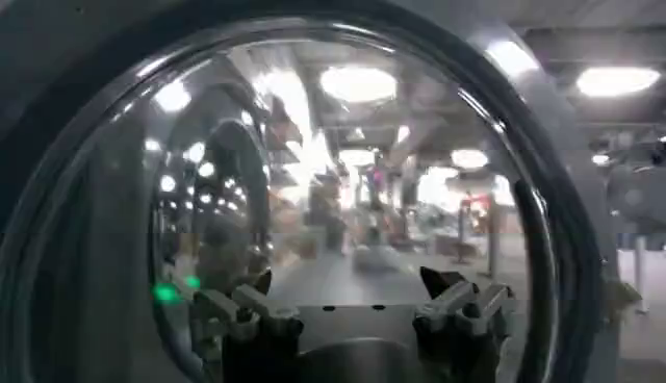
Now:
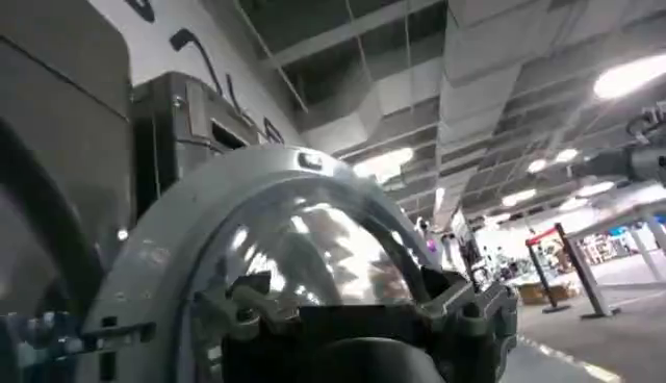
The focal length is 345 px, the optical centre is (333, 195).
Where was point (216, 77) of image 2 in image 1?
out of view
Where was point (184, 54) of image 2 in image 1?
out of view
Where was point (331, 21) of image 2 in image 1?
out of view
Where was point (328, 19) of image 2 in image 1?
out of view
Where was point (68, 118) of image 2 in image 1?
out of view
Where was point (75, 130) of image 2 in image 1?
out of view
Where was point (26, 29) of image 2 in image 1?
out of view
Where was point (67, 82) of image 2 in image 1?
out of view
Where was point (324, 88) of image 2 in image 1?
out of view
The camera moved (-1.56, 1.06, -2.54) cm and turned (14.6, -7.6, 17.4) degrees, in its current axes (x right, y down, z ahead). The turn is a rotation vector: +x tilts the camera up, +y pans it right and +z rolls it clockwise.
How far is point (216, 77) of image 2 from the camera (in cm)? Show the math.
In image 1: out of view, so can't triangulate
Depth ≈ 295.2 cm
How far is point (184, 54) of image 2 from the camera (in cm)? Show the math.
In image 1: out of view, so can't triangulate
Depth ≈ 249.4 cm
